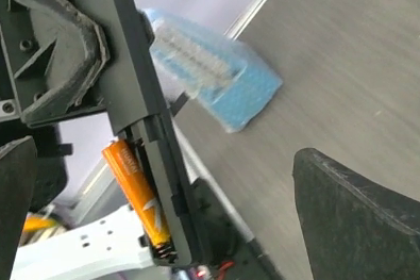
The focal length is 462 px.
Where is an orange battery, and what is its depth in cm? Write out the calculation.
Location: (139, 190)
Edge pixels: (113, 143), (166, 243)
Size in the image = √((166 − 113)² + (243 − 143)²) = 113 px
Real size ≈ 4.3 cm
Distance = focal length × real size / size in the image = 462 × 4.3 / 113 = 17.6 cm
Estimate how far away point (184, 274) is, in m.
0.649
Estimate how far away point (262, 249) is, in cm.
57.8
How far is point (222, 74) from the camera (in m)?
0.608
